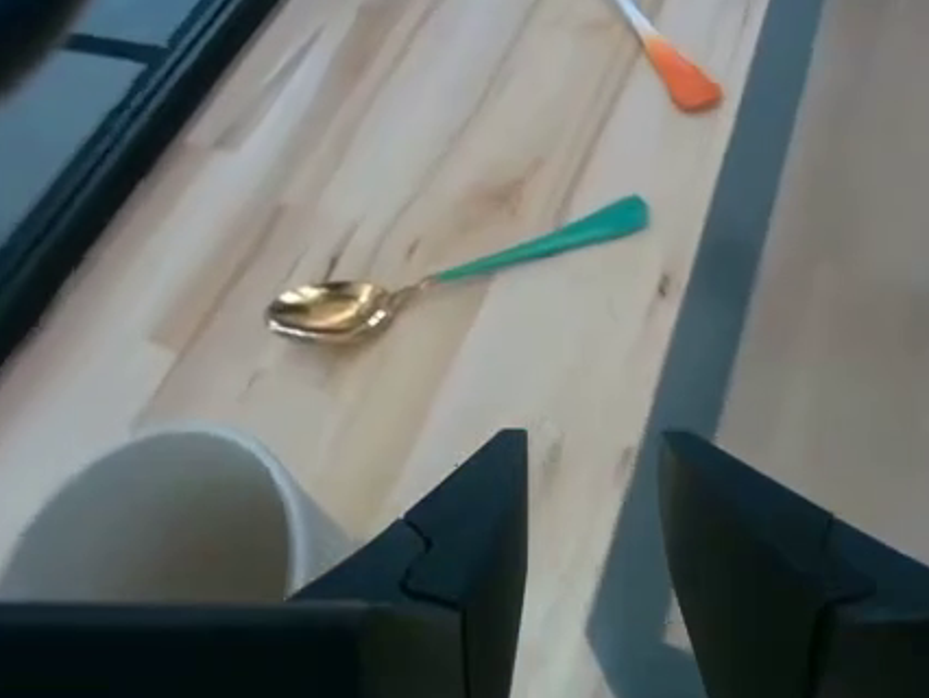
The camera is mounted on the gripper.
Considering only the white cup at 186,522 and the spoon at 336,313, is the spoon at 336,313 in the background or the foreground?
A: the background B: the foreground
A

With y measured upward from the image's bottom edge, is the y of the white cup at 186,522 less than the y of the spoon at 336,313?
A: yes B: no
A

